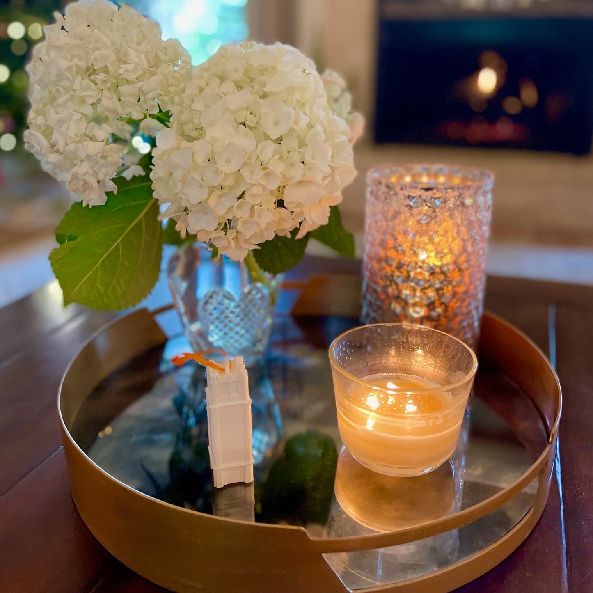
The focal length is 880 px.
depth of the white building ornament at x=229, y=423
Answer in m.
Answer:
About 0.622 metres from the camera.
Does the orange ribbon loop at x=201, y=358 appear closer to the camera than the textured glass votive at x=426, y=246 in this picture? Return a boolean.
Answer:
true
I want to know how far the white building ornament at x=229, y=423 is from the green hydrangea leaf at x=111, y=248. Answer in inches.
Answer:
About 6.4 inches apart.
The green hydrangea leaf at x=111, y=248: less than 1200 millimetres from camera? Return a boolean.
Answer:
true
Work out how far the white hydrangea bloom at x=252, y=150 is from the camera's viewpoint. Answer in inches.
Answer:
23.3 inches from the camera.
